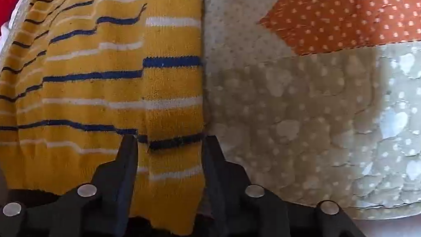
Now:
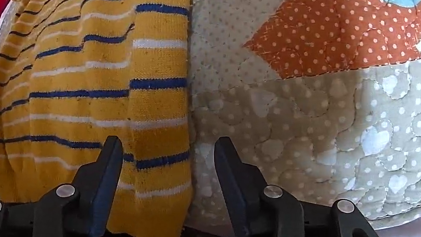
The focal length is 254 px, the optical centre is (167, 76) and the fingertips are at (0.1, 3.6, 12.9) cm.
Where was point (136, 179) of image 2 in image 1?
[150, 161]
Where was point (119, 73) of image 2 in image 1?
[133, 54]
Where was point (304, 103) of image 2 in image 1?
[320, 82]
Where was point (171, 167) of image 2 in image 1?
[185, 149]
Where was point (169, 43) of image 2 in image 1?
[183, 21]
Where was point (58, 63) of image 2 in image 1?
[72, 46]
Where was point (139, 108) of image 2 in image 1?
[153, 87]
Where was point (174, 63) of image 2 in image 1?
[187, 41]
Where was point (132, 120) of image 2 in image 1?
[146, 99]
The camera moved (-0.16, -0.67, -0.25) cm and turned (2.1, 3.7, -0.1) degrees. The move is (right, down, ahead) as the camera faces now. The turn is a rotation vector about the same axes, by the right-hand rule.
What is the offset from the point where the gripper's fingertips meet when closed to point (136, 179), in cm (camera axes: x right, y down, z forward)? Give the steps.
Match in image 1: (150, 161)
Lens distortion: small
Corrected for the turn = (150, 161) rotated by (-2.1, -3.7, 0.1) degrees = (133, 172)
Parallax in y = 172 - 179 = -7 px, too small to triangulate
Depth by eye ~ 13.8 cm
Right of the camera ~ -1.8 cm
Down from the camera ~ 6.0 cm
Offset = (right, down, depth) - fingertips = (-1.8, 6.0, 13.8) - (0.1, 3.6, 12.9) = (-1.9, 2.4, 0.9) cm
Between the fingers? no
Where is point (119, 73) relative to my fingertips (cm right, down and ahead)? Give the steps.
Match in image 1: (133, 54)
Lens distortion: small
Corrected for the turn = (133, 54) rotated by (-2.1, -3.7, 0.1) degrees = (116, 63)
Parallax in y = 63 - 73 = -10 px
Pixels from centre = 63 - 76 = -13 px
Depth = (focal length * move down - pixels from centre * move ahead) / parallax = (254 * (-0.67) - (-13) * (-0.25)) / (-10) = (-170.18 - 3.25) / (-10) = -173.43 / (-10) = 17.3 cm
Right of the camera = (x - centre x) * depth / focal length = (119 - 167) * 17.3 / 254 = -3.3 cm
Down from the camera = (y - centre y) * depth / focal length = (73 - 76) * 17.3 / 254 = -0.2 cm
Offset = (right, down, depth) - fingertips = (-3.3, -0.2, 17.3) - (0.1, 3.6, 12.9) = (-3.4, -3.8, 4.4) cm
Between the fingers? no
